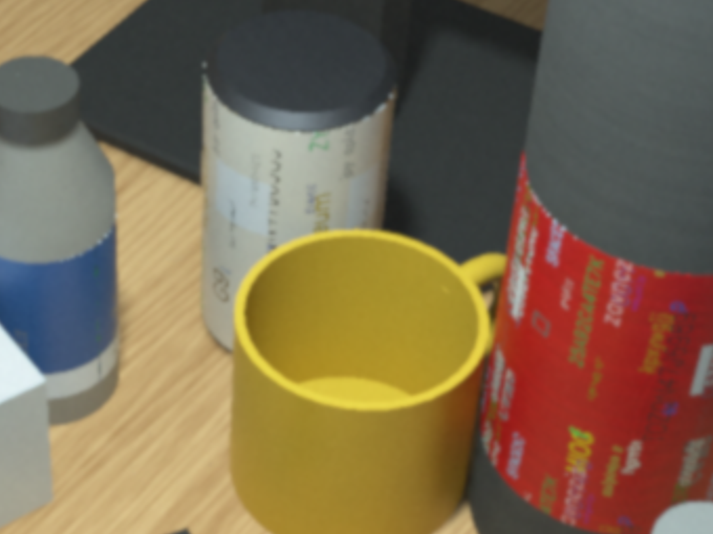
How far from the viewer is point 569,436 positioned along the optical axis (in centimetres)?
60.1

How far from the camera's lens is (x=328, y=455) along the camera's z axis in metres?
0.625

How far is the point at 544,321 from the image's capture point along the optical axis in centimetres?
58.2

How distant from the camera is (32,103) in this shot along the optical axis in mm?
610

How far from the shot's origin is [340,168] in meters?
0.655

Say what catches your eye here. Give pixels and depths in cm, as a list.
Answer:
- can (288,143): 64.2 cm

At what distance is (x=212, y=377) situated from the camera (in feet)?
2.348

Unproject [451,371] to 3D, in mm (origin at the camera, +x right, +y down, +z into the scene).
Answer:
(33, 37, 682)

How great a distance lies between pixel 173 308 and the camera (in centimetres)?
74.1

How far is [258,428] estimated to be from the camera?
63.6 centimetres
